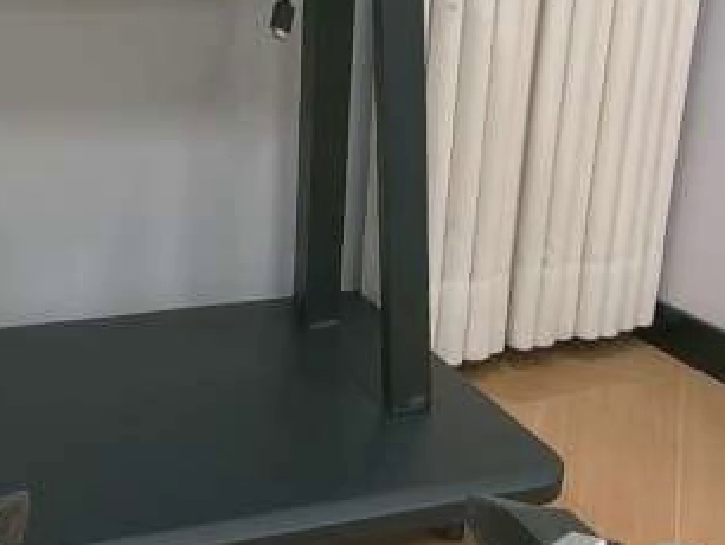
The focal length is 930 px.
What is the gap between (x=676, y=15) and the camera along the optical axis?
1101 mm

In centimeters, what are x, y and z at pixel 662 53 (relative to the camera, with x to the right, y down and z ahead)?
(32.8, -24.4, 110.8)

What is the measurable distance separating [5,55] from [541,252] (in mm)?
634

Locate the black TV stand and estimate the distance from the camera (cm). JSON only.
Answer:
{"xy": [98, 432], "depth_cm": 78.2}

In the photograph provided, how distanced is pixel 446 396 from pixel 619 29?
0.46 meters

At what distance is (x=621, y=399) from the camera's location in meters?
1.11

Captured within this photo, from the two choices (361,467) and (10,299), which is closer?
(361,467)

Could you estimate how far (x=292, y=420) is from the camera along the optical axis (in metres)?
0.83

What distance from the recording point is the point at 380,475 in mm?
755

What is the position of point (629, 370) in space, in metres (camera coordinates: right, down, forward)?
(0.318, 0.121, 1.194)

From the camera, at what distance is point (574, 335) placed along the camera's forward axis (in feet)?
3.89

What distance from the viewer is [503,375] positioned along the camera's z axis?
3.762ft

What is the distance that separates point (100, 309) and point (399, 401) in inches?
15.73

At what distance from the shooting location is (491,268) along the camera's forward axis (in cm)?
108.8

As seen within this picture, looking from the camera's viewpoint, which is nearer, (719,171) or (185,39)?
(185,39)

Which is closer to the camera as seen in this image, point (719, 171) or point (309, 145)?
point (309, 145)

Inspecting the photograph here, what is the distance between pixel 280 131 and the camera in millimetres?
1087

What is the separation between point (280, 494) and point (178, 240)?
17.29 inches
